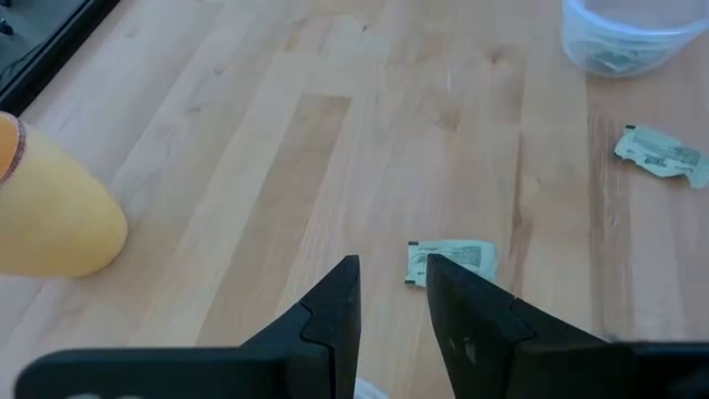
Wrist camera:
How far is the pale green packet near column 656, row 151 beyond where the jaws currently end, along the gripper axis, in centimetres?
14.6 centimetres
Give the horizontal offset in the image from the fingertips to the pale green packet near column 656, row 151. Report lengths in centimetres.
right 19.5 centimetres
